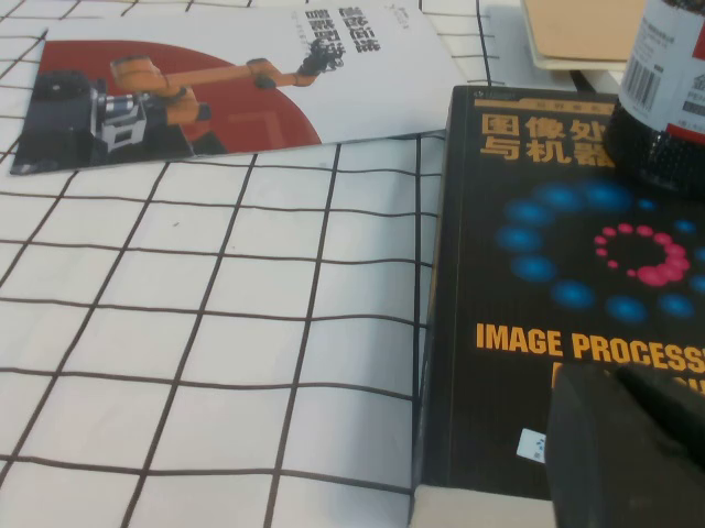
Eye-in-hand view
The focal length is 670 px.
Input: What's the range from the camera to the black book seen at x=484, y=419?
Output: 8.7 inches
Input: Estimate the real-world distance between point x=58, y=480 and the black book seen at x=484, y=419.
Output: 6.1 inches
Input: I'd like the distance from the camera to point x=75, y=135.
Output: 15.8 inches
